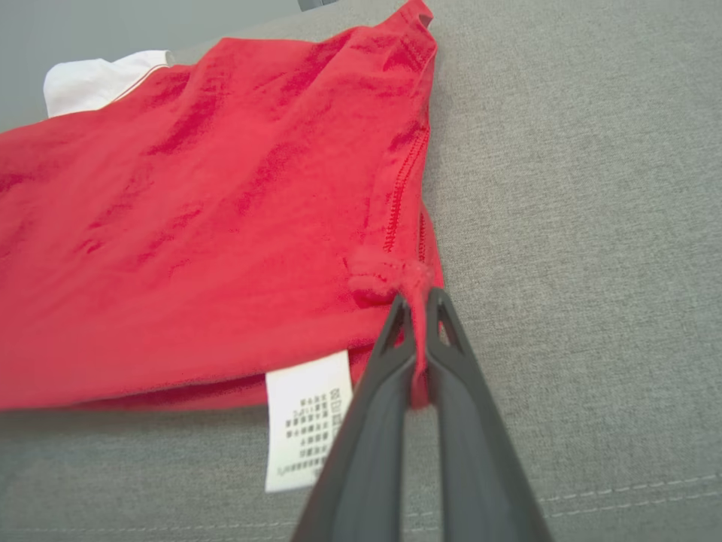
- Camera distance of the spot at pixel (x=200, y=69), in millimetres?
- Approx. 289 mm
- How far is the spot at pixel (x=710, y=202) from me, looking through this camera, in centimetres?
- Approx. 15.1 cm
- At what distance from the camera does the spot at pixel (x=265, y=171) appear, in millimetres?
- Approx. 230 mm
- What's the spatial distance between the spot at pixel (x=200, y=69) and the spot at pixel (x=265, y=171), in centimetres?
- Approx. 12.5 cm
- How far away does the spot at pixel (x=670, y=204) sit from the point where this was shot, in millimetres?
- Approx. 157 mm
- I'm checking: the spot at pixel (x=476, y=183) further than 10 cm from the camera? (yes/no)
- Yes
